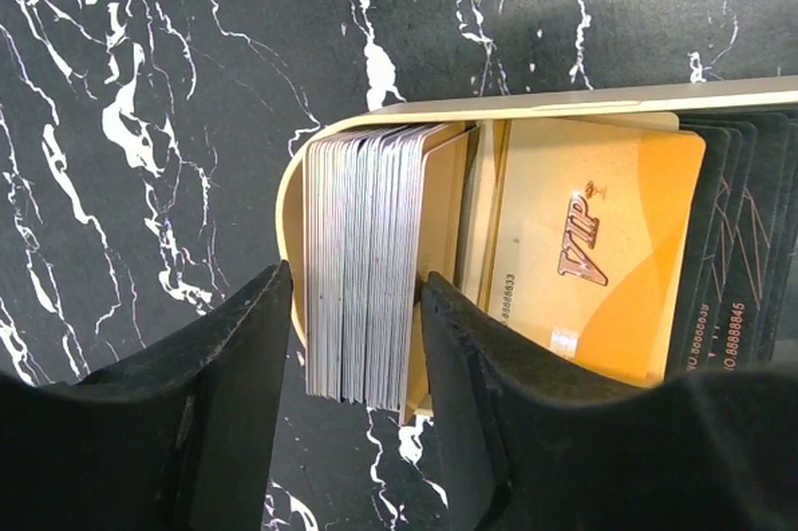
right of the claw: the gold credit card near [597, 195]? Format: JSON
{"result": true}
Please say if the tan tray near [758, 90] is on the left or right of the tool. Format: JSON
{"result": "right"}
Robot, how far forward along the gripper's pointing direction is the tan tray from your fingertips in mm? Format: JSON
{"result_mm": 25}
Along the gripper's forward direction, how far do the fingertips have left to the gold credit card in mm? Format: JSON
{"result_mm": 25}
